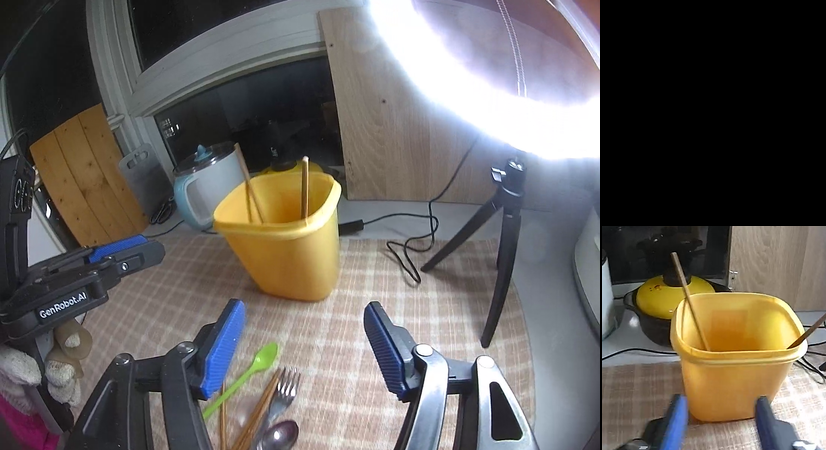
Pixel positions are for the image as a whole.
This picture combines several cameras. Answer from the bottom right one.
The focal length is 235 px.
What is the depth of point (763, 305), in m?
0.304
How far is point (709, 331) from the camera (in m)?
0.314
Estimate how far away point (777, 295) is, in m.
0.517
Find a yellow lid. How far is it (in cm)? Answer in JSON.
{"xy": [660, 300], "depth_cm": 36.5}
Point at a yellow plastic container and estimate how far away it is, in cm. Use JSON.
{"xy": [736, 368], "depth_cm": 22.6}
